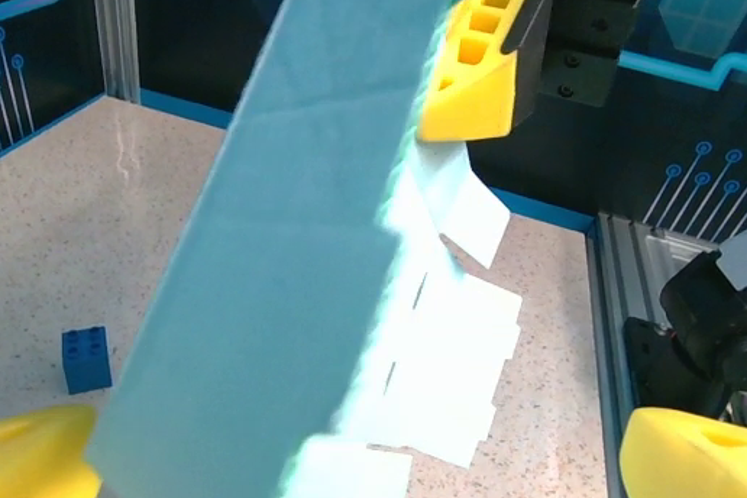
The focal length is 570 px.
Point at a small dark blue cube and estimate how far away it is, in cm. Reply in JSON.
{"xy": [86, 359], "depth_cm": 41.9}
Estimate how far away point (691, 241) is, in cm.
75.0
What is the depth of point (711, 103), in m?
0.657
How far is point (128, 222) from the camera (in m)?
0.610
